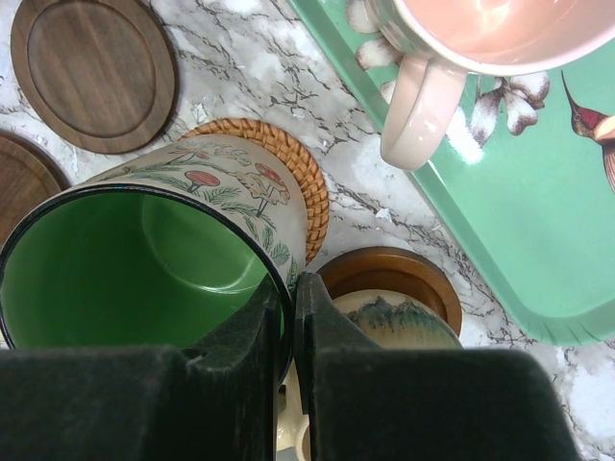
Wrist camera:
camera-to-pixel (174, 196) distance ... 4.2 in
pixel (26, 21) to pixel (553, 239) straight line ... 12.5 in
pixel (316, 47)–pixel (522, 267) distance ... 7.2 in
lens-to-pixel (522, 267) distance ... 9.4 in
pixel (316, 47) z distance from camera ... 7.8 in
